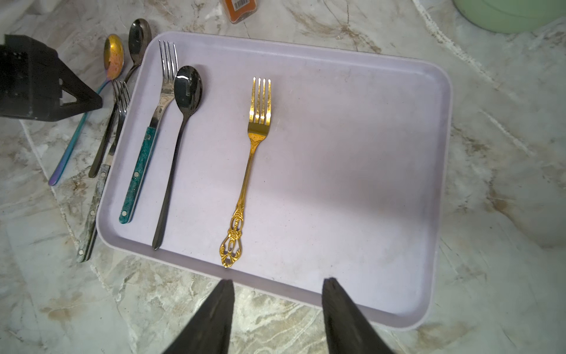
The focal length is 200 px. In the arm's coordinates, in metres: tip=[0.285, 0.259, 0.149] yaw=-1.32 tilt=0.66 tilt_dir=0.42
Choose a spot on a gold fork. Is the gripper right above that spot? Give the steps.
Gold fork: pixel (260, 117)
Where the gripper would land: (295, 247)
Gap right in the picture ≈ -0.039 m
Gap up in the picture ≈ 0.141 m
Picture right, in the arm's axes = (cos(yaw), sin(yaw)) = (cos(-1.32), sin(-1.32)) = (0.248, -0.969)
Picture up, in the arm's axes = (-sin(yaw), cos(yaw)) = (0.969, 0.248)
Move = gap right × picture right + gap up × picture up = -0.039 × (0.248, -0.969) + 0.141 × (0.969, 0.248) = (0.127, 0.073) m
Goal = tip + move = (0.285, 0.259) + (0.127, 0.073) = (0.412, 0.332) m
Length of the move = √(0.127² + 0.073²) = 0.146 m
Lined up (within 0.02 m)? 0.146 ≥ 0.02, so no
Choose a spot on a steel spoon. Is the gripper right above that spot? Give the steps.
Steel spoon: pixel (187, 86)
Where the gripper would land: (295, 247)
Gap right in the picture ≈ -0.127 m
Gap up in the picture ≈ 0.177 m
Picture right, in the arm's axes = (cos(yaw), sin(yaw)) = (cos(-1.32), sin(-1.32)) = (0.248, -0.969)
Picture up, in the arm's axes = (-sin(yaw), cos(yaw)) = (0.969, 0.248)
Move = gap right × picture right + gap up × picture up = -0.127 × (0.248, -0.969) + 0.177 × (0.969, 0.248) = (0.140, 0.167) m
Goal = tip + move = (0.285, 0.259) + (0.140, 0.167) = (0.425, 0.426) m
Length of the move = √(0.140² + 0.167²) = 0.218 m
Lined up (within 0.02 m)? 0.218 ≥ 0.02, so no
